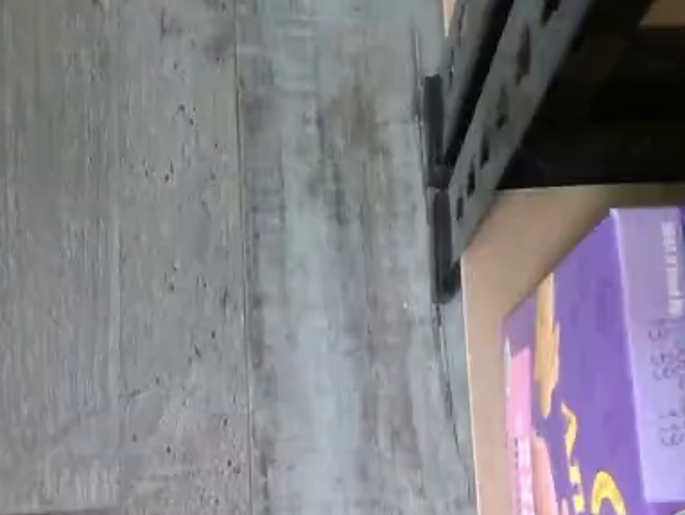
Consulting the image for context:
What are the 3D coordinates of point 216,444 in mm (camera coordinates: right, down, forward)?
(-55, 81, 473)

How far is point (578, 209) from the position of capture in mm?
421

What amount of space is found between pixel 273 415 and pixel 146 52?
181 mm

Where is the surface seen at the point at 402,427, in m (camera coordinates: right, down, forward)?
(0.026, 0.075, 0.477)

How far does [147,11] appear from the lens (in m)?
0.514

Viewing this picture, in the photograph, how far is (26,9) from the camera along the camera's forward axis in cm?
51.3

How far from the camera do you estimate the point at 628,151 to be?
1.212 ft

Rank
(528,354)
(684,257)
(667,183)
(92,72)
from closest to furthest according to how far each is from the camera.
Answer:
(684,257), (528,354), (667,183), (92,72)

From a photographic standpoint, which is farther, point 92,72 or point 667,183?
point 92,72

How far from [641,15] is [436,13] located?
246 millimetres

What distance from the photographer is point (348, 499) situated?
47.0cm

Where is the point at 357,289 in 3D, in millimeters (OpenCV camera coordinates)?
(7, 15, 489)

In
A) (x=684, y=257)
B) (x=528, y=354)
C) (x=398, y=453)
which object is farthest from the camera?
(x=398, y=453)

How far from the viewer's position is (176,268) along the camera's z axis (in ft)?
1.604

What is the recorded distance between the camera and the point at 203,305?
48.6cm

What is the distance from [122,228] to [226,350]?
7.4 cm

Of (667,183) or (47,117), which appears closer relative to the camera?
(667,183)

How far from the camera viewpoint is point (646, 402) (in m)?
0.208

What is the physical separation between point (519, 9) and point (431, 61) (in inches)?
9.85

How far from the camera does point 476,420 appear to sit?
0.408 meters

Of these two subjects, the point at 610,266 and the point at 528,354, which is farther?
the point at 528,354

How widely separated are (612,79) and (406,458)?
7.73 inches

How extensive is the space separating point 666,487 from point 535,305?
11.5 cm
